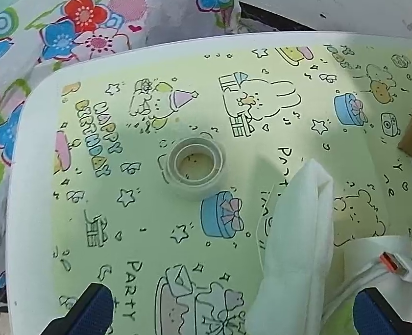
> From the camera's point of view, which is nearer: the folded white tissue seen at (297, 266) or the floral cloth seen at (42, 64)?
folded white tissue
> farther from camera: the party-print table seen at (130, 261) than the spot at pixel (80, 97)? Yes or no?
no
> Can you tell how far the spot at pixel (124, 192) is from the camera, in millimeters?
223
